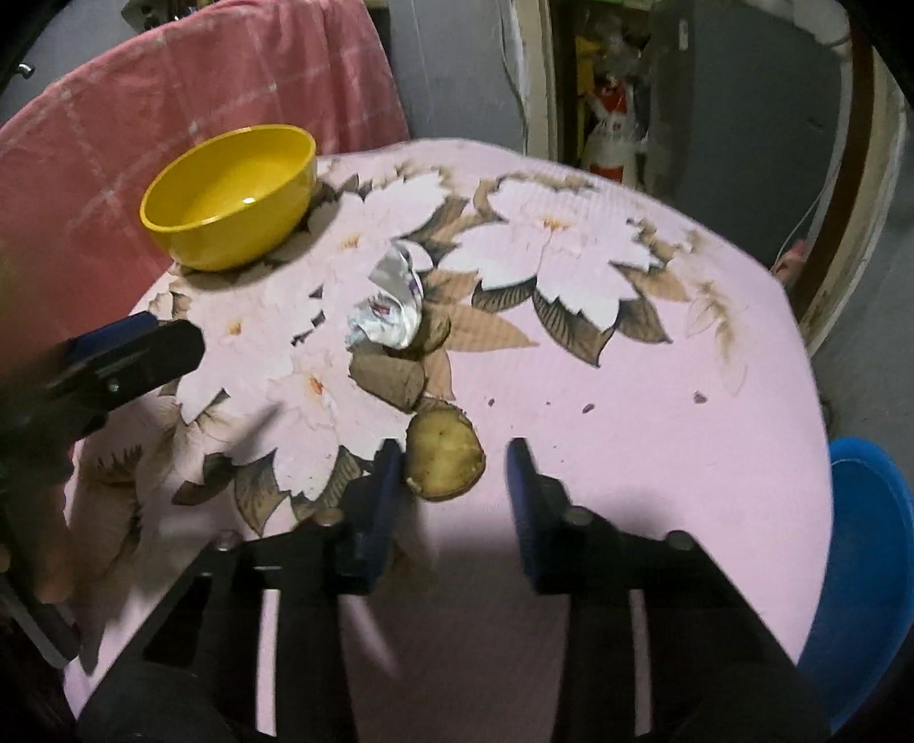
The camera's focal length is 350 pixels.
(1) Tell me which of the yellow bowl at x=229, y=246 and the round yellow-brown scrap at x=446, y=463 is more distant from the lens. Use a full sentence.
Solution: Of the yellow bowl at x=229, y=246 and the round yellow-brown scrap at x=446, y=463, the more remote from the camera is the yellow bowl.
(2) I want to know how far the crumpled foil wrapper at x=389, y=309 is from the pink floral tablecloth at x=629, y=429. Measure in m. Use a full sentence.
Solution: From the crumpled foil wrapper at x=389, y=309 to the pink floral tablecloth at x=629, y=429 it is 0.112 m.
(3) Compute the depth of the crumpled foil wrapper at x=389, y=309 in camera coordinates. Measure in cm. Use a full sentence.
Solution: The estimated depth of the crumpled foil wrapper at x=389, y=309 from the camera is 15.2 cm.
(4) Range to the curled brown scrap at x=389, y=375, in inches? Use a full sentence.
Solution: The camera is separated from the curled brown scrap at x=389, y=375 by 5.4 in.
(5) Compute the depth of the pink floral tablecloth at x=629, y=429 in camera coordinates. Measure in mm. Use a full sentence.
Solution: Seen from the camera, the pink floral tablecloth at x=629, y=429 lies at a depth of 120 mm.
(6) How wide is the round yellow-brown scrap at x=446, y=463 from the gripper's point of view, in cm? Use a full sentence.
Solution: Width-wise, the round yellow-brown scrap at x=446, y=463 comes in at 2.8 cm.
